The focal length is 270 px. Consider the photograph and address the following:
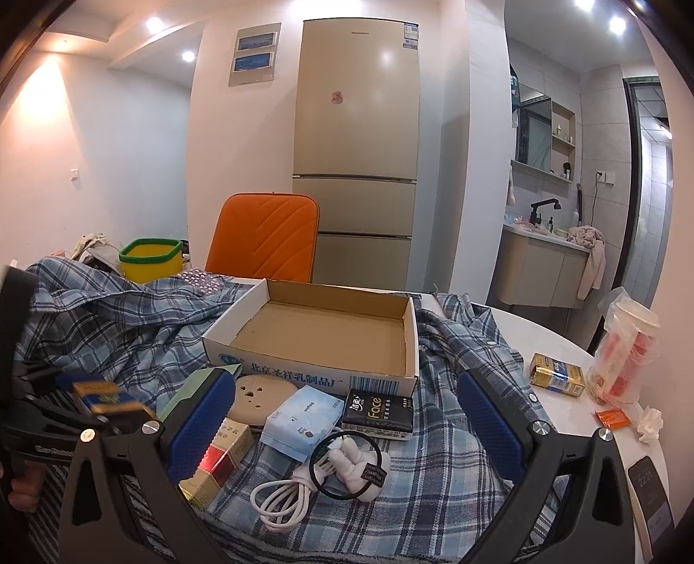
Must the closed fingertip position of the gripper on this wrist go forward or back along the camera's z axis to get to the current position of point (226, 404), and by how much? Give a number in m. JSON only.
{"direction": "back", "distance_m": 0.034}

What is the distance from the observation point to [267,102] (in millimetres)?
1300

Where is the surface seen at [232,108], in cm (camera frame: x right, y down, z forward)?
(-74.6, -120.1, 131.1)

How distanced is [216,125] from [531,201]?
219.7 cm

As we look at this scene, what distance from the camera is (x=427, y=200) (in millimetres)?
1554

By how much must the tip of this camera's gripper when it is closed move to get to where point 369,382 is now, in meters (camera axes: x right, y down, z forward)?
(0.021, 0.052, 0.123)

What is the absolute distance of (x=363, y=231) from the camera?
3.669 ft

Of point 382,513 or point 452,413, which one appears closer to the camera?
point 382,513

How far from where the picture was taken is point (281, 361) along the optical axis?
259 millimetres

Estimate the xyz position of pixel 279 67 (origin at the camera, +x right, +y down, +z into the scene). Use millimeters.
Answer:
(-428, -1422, 1196)

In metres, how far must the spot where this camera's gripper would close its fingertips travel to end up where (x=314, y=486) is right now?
0.111

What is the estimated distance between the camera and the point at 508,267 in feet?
4.172

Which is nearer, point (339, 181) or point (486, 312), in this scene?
point (486, 312)

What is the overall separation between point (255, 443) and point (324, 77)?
122.6 centimetres

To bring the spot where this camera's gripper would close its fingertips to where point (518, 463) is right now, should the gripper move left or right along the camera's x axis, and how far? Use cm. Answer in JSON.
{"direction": "right", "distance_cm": 4.9}

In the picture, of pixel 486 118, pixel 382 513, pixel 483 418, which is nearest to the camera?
pixel 483 418

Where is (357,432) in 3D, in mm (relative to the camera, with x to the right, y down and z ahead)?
(9, 113, 194)

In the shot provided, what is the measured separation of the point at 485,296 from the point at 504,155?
741mm

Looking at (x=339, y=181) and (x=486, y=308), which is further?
(x=339, y=181)

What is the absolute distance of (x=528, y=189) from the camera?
4.640ft

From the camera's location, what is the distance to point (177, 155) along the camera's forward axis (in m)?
2.539

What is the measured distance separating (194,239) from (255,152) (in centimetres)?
76.9

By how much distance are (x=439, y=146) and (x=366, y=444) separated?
168.4cm

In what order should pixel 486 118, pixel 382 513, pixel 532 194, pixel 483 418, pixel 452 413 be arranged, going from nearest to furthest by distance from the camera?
1. pixel 483 418
2. pixel 382 513
3. pixel 452 413
4. pixel 486 118
5. pixel 532 194

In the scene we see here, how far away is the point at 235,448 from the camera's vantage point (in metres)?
0.170

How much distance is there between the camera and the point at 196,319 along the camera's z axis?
1.186 ft

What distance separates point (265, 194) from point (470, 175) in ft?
3.086
